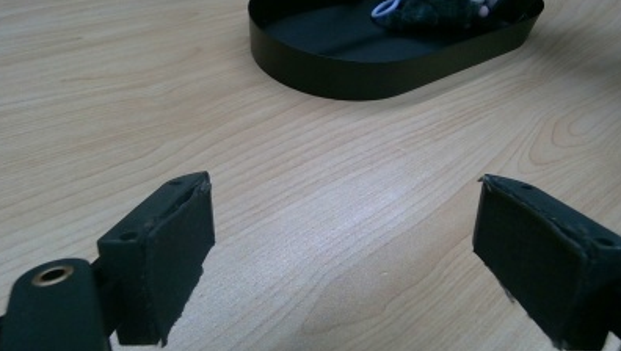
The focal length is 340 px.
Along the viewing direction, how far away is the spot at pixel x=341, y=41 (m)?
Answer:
Roughly 0.294 m from the viewpoint.
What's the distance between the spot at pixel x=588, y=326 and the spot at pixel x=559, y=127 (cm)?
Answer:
That's roughly 22.1 cm.
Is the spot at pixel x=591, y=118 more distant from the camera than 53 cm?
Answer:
no
